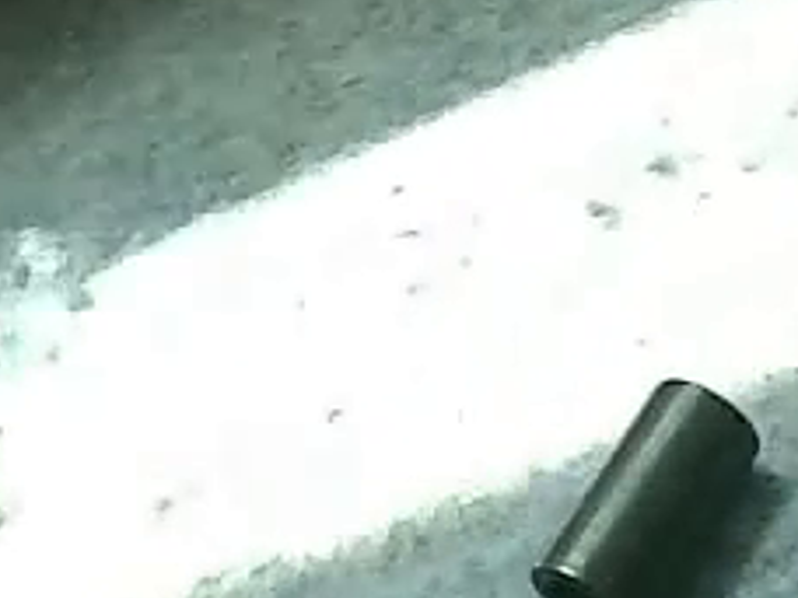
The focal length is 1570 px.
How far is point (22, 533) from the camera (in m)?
0.270
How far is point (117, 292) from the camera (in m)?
0.300
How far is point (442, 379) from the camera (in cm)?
26.1
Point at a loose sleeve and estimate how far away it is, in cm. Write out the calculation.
Pixel: (642, 508)
Edges: (598, 477), (709, 551)
Size in the image = √((709 − 598)² + (551 − 477)²) = 133 px
Actual size ≈ 1.9 cm
Depth = focal length × actual size / size in the image = 1570 × 1.9 / 133 = 22.4 cm
